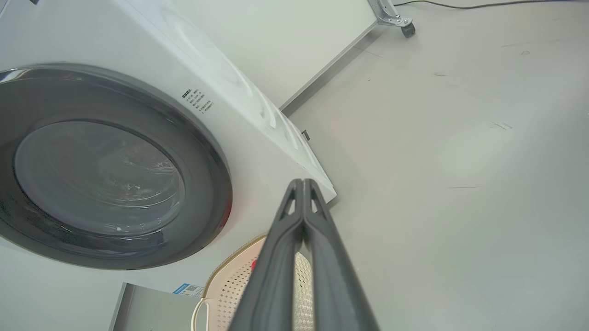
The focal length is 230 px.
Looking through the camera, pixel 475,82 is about 555 millimeters away.
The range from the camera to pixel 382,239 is 508 millimeters.
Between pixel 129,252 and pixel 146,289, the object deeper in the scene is pixel 146,289.
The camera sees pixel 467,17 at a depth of 693 millimeters.
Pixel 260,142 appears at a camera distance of 472 millimeters.
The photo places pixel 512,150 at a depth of 422 millimeters.
